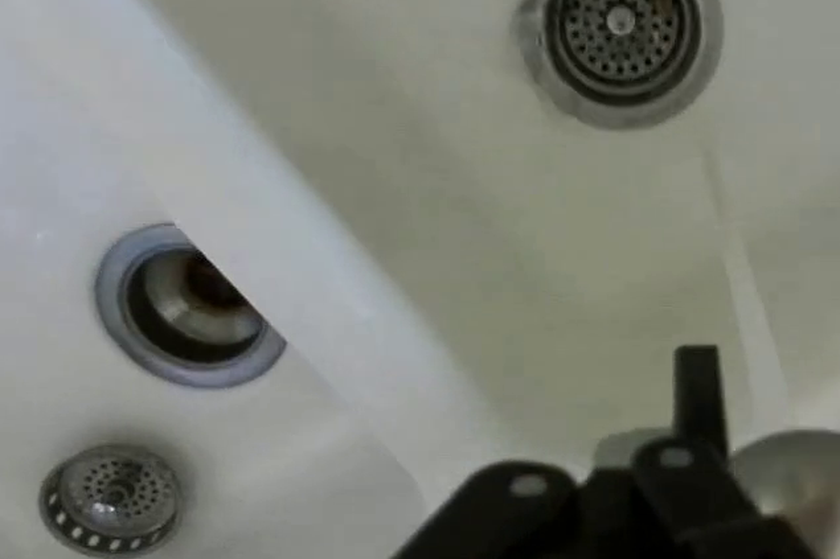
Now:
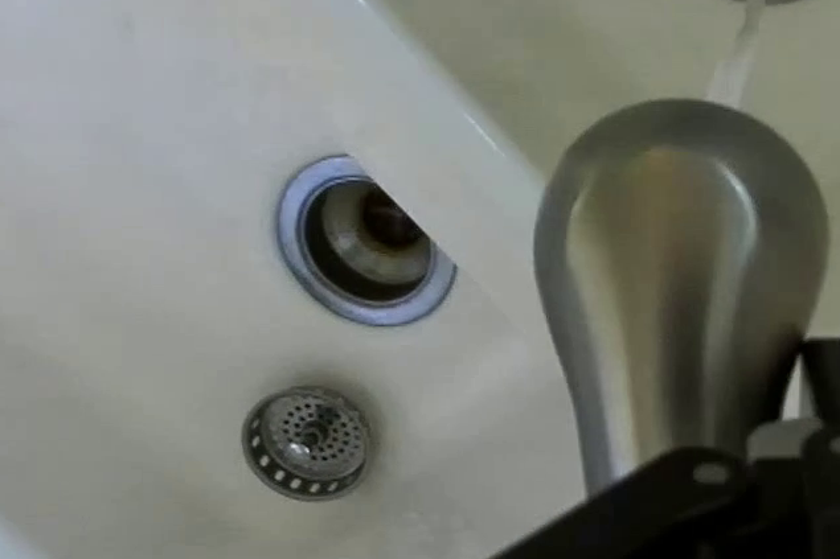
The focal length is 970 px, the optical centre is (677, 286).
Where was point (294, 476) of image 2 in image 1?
[92, 533]
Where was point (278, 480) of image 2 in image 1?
[75, 537]
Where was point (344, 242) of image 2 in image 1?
[173, 308]
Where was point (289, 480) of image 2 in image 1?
[86, 537]
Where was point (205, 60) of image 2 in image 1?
[31, 122]
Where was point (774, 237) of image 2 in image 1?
moved
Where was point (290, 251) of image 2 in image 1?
[109, 313]
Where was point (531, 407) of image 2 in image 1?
[355, 471]
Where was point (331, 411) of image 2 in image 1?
[140, 469]
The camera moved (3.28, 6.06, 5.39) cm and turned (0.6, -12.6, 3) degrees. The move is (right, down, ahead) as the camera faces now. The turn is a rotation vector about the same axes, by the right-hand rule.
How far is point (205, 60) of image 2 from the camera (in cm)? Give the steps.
Same point in image 1: (31, 122)
Lens distortion: small
Without the rotation = (31, 122) rotated by (-0.6, 12.6, -3) degrees = (298, 175)
Disparity in y = 175 - 60 = 115 px
Pixels from centre = 175 - 286 = -111 px
Depth = (focal length · move down - pixels from centre · move ahead) / disparity = (970 · 6.06 - (-111) · 5.39) / 115 = (5878.2 - (-598.29)) / 115 = 6476.49 / 115 = 56.3 cm
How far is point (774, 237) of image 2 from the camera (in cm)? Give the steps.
Same point in image 1: it moved, so can't triangulate
Depth ≈ 17.8 cm
